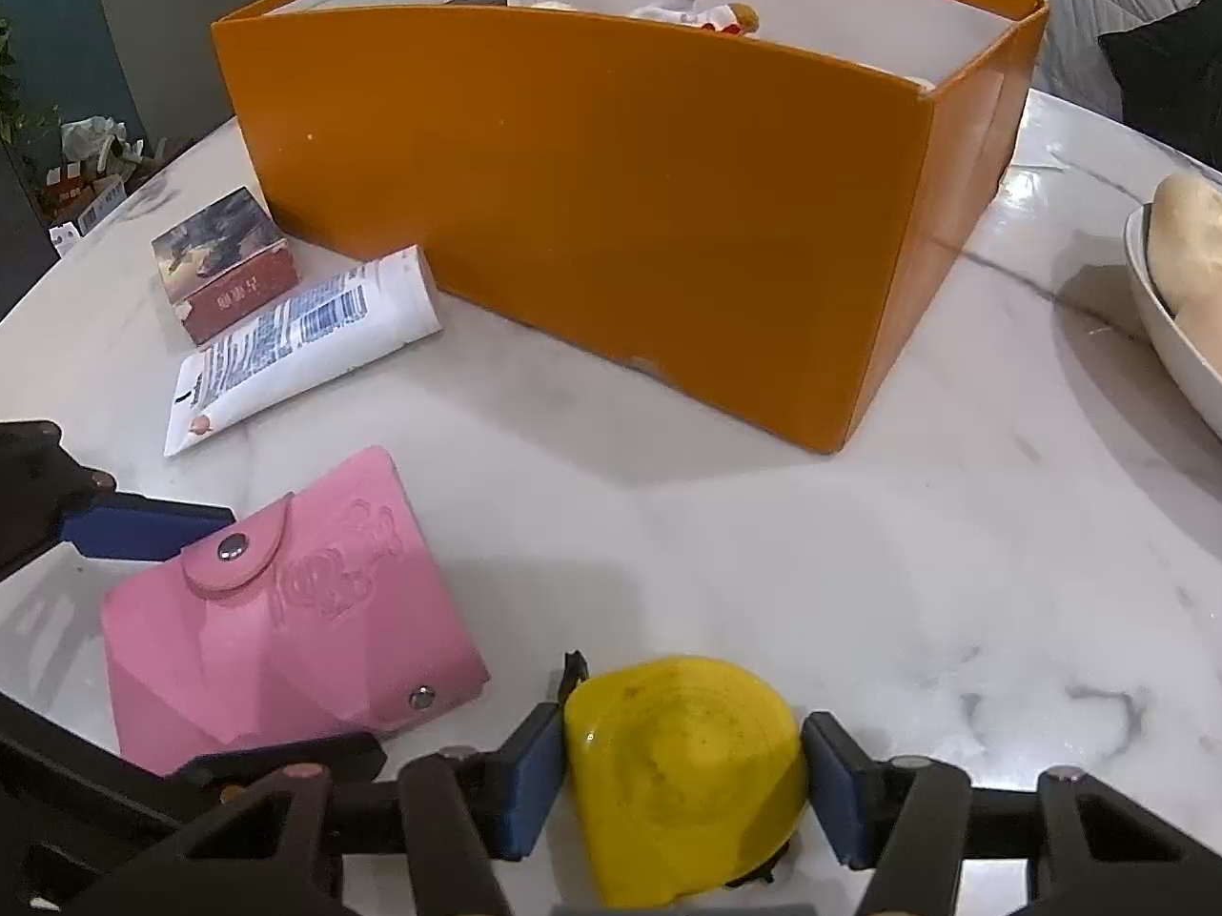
In the image, should the white bowl at (x=1204, y=390) move up or down to reach the yellow tape measure at (x=690, y=774)?
Options: down | up
down
Across the image, toward the white bowl at (x=1204, y=390), which way does the yellow tape measure at (x=690, y=774) need to go? Left or right?
Options: right | left
right
The gripper's maximum opening is 96 mm. Is the yellow tape measure at (x=690, y=774) too wide to go between the fingers?
Options: No | Yes
No
